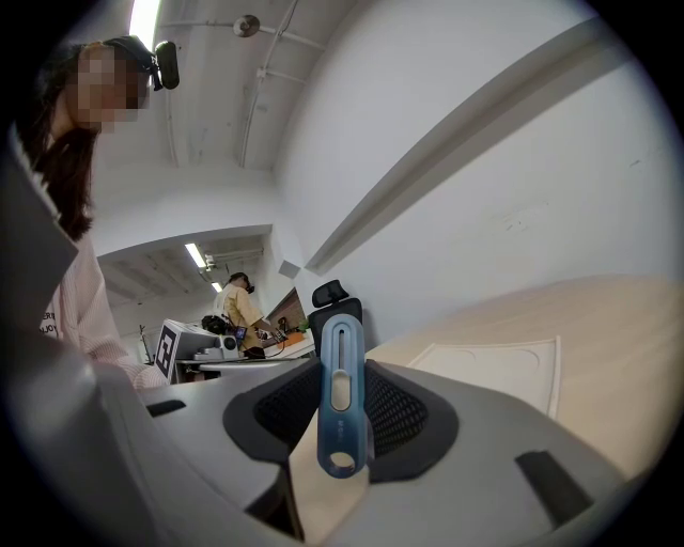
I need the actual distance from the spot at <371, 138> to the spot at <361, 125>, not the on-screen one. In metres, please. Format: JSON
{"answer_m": 0.129}

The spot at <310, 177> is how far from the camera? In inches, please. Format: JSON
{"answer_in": 47.7}

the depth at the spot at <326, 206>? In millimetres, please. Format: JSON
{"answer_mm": 1122}

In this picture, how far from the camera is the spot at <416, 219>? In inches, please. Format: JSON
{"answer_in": 30.3}

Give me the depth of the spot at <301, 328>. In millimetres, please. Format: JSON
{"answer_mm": 1435}

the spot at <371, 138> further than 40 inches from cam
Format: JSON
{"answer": false}

